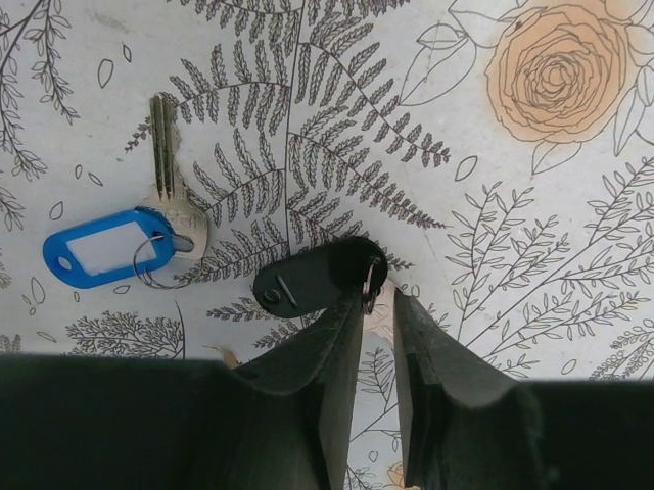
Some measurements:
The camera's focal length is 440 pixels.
Checking: how far is the bright blue plastic tag located at (88, 252) from my camera right now?
[1] 0.150 m
[2] 0.072 m
1

the bright blue plastic tag located at (88, 252) how wide
[1] 0.038 m
[2] 0.022 m
2

